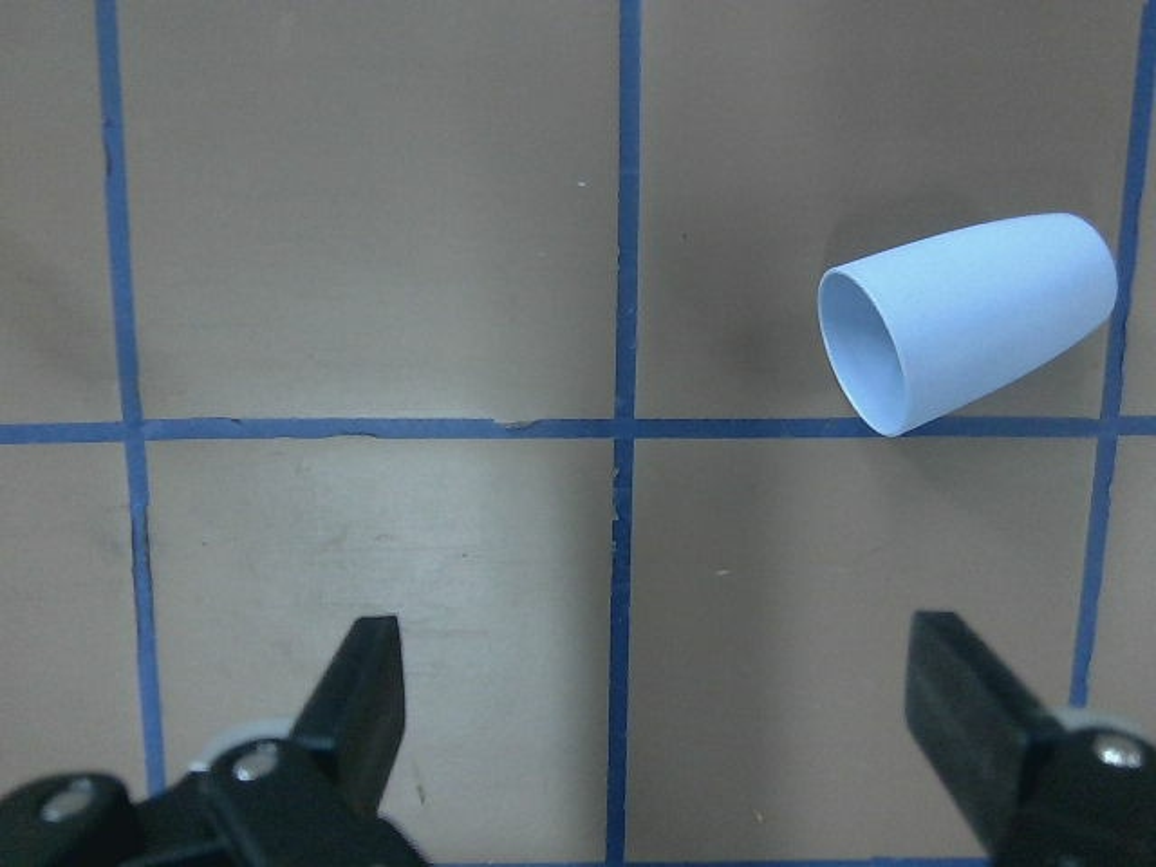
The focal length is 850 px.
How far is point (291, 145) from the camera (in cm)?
38.9
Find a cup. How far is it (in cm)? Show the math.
Position in the image: (936, 320)
Endpoints: (945, 233), (997, 388)
Size in pixels = √((997 − 945)² + (388 − 233)²) = 163 px
Actual size ≈ 6.9 cm
Distance from the camera = focal length × actual size / size in pixels = 850 × 6.9 / 163 = 36.0 cm
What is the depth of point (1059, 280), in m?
0.351
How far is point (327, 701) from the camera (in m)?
0.117
